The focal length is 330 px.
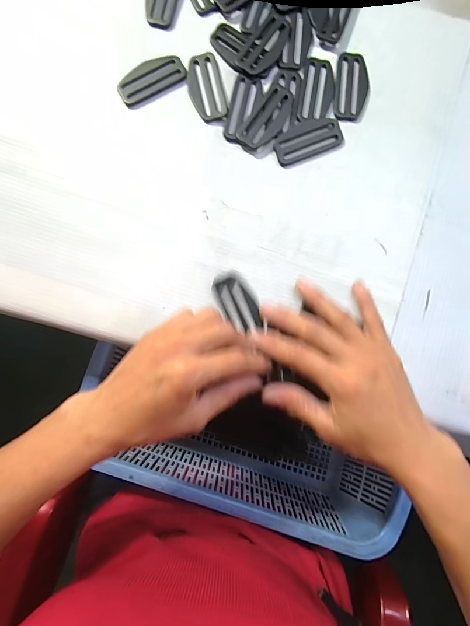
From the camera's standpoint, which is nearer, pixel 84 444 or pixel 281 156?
pixel 84 444

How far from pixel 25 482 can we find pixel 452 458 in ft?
0.932

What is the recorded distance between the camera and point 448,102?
0.938ft

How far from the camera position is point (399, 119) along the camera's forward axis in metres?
0.285

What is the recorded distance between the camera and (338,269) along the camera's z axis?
0.274 m

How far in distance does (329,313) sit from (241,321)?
0.230ft

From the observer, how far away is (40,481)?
0.688 ft

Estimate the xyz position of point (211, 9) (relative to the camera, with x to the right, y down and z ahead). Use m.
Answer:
(-0.020, -0.266, 0.292)

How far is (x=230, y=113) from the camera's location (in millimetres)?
284

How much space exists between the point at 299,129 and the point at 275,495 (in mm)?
375

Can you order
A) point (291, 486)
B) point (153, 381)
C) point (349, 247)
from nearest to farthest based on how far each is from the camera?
point (153, 381), point (349, 247), point (291, 486)

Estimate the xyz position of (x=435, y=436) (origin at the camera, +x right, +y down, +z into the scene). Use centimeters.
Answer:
(14.2, 8.8, 22.7)

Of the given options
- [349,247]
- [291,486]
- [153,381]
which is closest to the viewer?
[153,381]

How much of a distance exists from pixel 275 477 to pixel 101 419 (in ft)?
0.931

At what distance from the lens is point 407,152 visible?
0.282m

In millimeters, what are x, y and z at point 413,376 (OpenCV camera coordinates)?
(147, 52, 266)

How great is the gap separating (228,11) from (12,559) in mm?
591

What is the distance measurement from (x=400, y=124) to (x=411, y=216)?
8.1 centimetres

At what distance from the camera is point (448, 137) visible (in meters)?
0.284

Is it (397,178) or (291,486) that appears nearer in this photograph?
(397,178)

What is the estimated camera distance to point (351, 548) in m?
0.316

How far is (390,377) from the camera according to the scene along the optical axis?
0.230m

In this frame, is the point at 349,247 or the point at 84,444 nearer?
the point at 84,444
